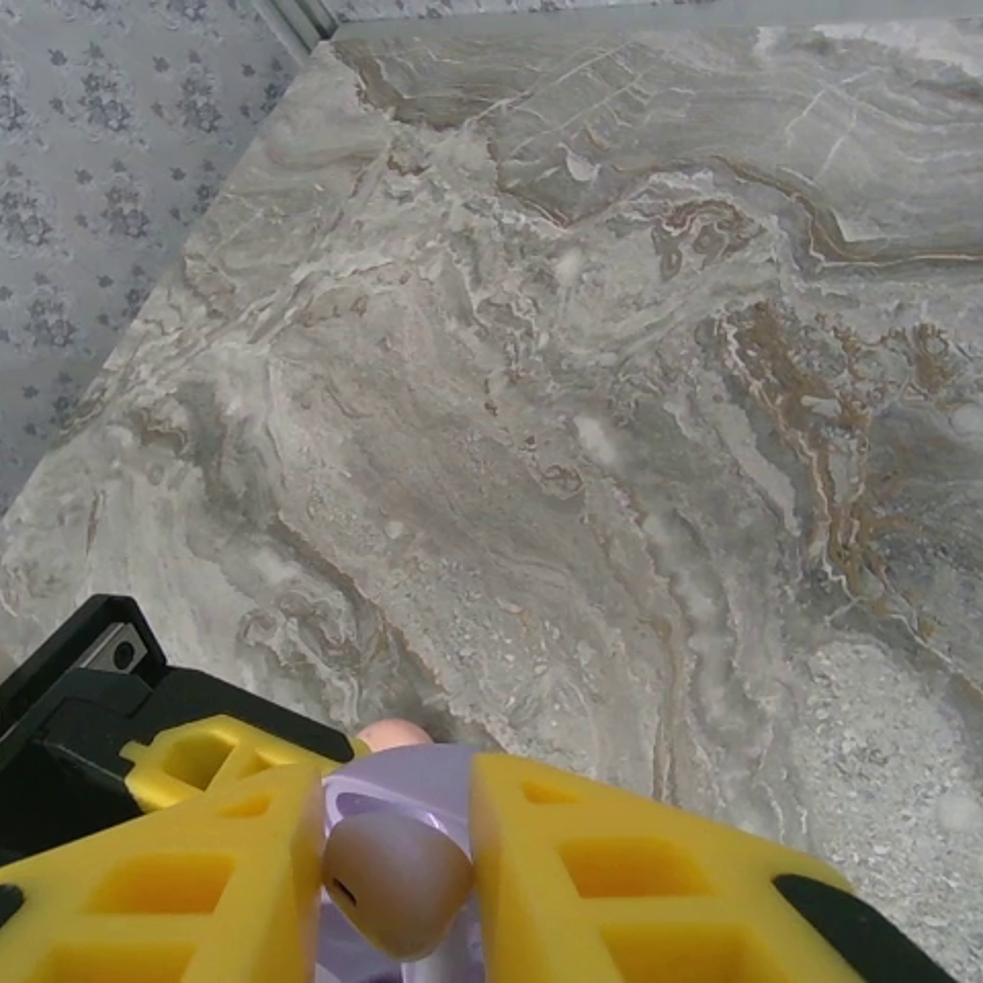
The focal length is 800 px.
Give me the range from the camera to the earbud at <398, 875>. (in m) 0.092
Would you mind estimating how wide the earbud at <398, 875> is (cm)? 1.7
